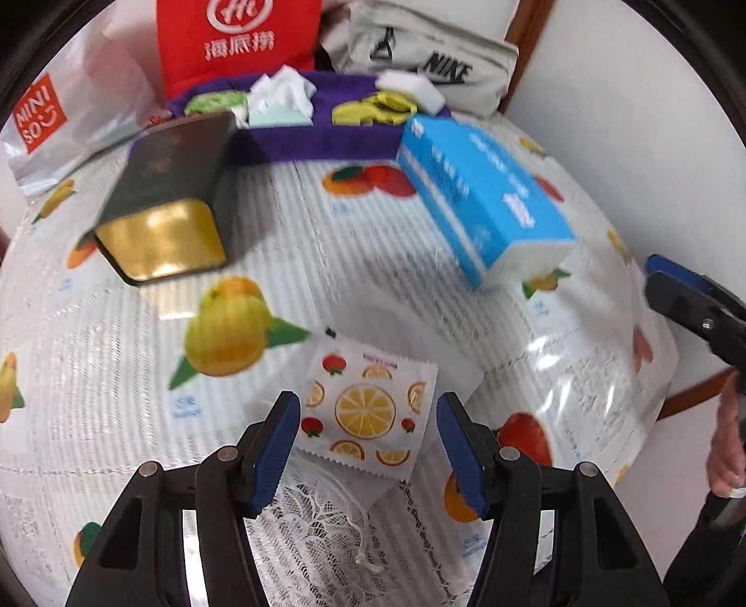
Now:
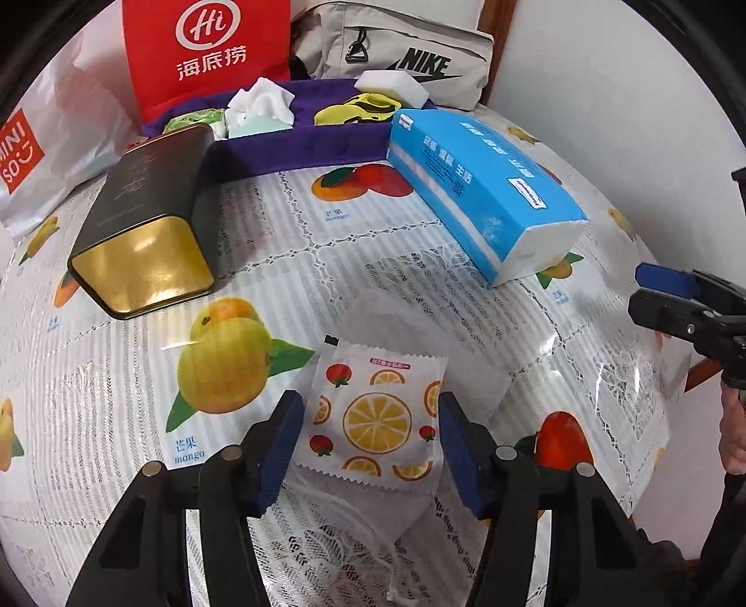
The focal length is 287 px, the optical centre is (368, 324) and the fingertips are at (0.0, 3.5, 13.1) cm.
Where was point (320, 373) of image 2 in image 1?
[317, 360]
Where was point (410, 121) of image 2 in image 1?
[421, 129]
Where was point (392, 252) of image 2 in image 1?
[389, 251]
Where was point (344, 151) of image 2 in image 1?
[357, 148]
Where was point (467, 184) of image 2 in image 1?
[465, 195]
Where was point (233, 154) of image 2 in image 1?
[253, 142]
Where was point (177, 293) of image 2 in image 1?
[190, 267]
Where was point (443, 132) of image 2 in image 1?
[450, 143]
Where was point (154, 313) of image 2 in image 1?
[166, 282]
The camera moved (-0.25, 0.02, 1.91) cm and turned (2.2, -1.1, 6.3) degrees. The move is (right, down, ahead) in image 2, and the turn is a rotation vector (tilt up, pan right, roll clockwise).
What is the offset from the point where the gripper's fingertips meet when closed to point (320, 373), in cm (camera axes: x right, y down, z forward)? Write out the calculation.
In image 1: (317, 360)
Lens distortion: small
Corrected for the turn = (317, 360) rotated by (-2.2, 1.1, -6.3) degrees = (327, 376)
Disparity in x = 327 - 320 = 7 px, too small to triangulate
Depth by eye ~ 13.1 cm
Right of the camera = (x - centre x) * depth / focal length = (320 - 368) * 13.1 / 287 = -2.2 cm
Down from the camera = (y - centre y) * depth / focal length = (373 - 324) * 13.1 / 287 = 2.2 cm
From the fingertips = (right, down, depth) - fingertips = (-2.2, 2.2, 13.1) - (0.0, 3.5, 13.1) = (-2.2, -1.3, 0.0) cm
Between the fingers? maybe
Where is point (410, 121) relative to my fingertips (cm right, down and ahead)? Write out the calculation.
In image 1: (421, 129)
Lens distortion: too large to triangulate
Depth by eye ~ 17.9 cm
Right of the camera ~ 3.2 cm
Down from the camera ~ -15.7 cm
From the fingertips = (right, down, depth) - fingertips = (3.2, -15.7, 17.9) - (0.0, 3.5, 13.1) = (3.2, -19.2, 4.8) cm
Between the fingers? no
